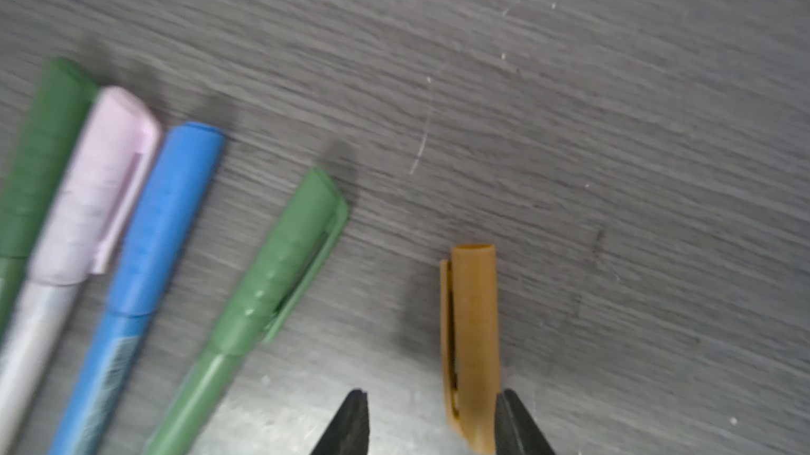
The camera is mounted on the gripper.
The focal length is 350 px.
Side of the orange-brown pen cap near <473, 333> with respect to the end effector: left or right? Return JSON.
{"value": "right"}
